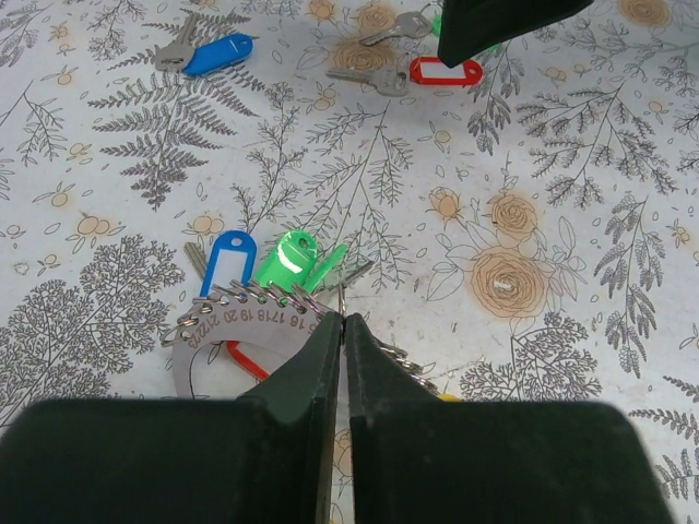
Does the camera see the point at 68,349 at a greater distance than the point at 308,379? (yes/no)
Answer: Yes
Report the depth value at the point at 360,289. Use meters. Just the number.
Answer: 0.216
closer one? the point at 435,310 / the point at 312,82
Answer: point at 435,310
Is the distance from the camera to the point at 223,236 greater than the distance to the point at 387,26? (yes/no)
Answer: No
